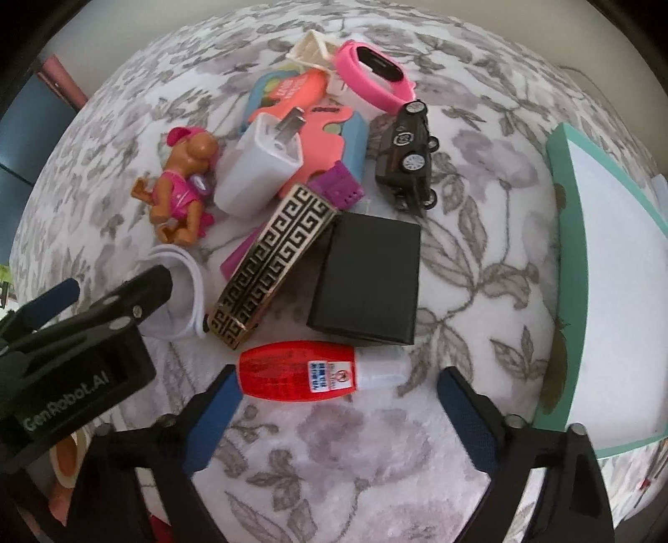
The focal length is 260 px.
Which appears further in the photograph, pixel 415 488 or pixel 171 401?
pixel 171 401

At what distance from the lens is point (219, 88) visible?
131mm

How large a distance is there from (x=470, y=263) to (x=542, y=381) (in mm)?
67

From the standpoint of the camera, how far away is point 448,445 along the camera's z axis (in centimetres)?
8.7

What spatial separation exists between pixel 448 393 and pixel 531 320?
0.169 feet

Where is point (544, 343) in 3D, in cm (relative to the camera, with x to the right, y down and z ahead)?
(9.5, 2.2, 8.8)

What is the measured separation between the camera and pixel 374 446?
8.9cm

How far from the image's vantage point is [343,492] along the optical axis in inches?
3.35

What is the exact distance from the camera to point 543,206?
99 mm

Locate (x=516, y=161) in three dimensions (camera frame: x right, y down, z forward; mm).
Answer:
(100, -75, 104)

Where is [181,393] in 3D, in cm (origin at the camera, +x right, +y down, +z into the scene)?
(-7.8, 4.9, 10.4)

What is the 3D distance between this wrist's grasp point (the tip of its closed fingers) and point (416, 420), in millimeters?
51

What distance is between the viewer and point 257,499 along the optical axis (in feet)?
0.281

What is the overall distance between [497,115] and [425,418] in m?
0.179

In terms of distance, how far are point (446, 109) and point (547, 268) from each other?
0.106 m

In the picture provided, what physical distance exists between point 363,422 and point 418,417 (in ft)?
0.072

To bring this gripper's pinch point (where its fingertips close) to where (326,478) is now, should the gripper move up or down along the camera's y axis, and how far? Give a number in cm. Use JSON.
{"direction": "down", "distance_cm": 4.0}

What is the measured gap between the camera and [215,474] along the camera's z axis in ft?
0.293

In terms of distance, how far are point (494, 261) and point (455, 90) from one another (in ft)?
0.399

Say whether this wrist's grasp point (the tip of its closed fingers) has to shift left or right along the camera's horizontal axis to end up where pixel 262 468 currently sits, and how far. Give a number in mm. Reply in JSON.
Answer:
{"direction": "left", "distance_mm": 34}

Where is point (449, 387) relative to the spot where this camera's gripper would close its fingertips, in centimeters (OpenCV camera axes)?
(4.1, -0.1, -4.3)

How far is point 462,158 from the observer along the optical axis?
10.6 cm

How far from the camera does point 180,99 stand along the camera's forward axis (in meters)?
0.134
